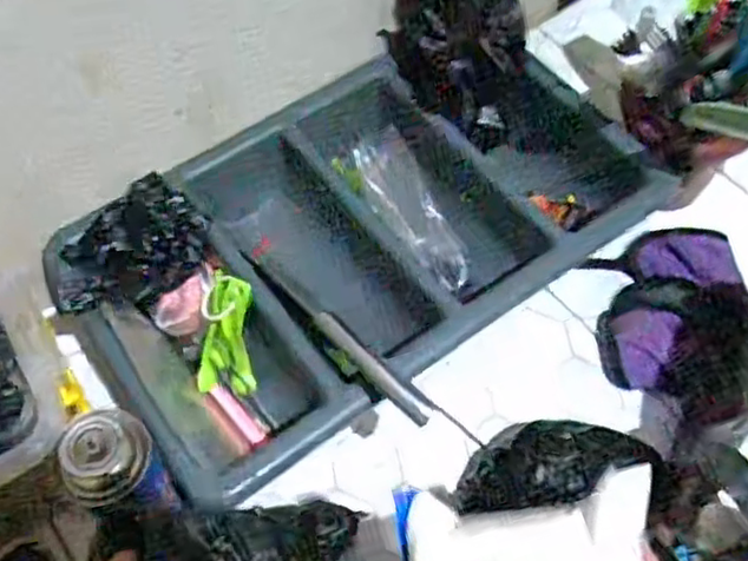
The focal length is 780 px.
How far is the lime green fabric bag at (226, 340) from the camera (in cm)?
68.6
